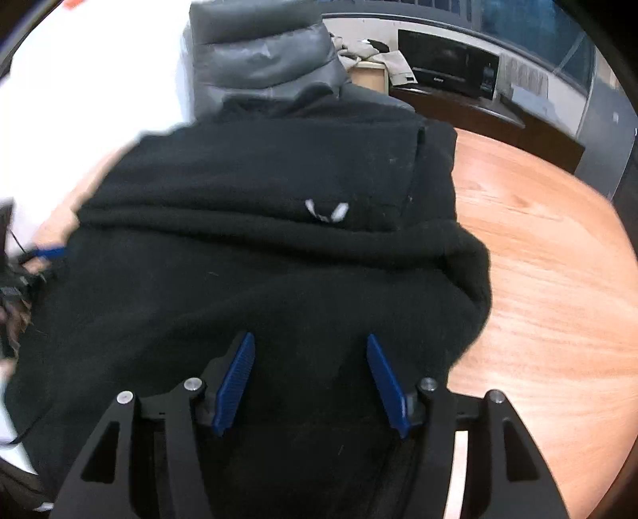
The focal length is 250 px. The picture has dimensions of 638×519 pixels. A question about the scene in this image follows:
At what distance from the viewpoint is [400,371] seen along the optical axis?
0.085 metres

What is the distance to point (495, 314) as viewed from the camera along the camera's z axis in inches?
5.24

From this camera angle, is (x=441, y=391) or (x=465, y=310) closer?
(x=441, y=391)

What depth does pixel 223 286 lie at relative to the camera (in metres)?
0.166

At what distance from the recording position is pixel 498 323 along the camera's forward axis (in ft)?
0.424

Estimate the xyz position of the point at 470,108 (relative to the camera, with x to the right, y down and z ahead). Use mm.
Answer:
(739, -749, 742)

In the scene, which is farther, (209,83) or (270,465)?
(209,83)

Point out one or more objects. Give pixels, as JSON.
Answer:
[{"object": "small white logo", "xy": [341, 211]}]

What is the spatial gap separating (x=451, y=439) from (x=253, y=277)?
0.150 m

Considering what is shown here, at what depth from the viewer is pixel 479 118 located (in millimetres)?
760

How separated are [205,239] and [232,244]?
2.9 cm

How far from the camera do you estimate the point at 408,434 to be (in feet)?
0.201

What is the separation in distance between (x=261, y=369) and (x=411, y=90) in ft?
4.021

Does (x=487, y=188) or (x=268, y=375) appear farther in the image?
(x=487, y=188)

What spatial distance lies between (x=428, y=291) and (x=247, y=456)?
141 millimetres

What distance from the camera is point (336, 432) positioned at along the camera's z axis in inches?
4.06

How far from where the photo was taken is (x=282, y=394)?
0.384 ft

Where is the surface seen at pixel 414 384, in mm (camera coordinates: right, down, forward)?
(38, 40, 76)
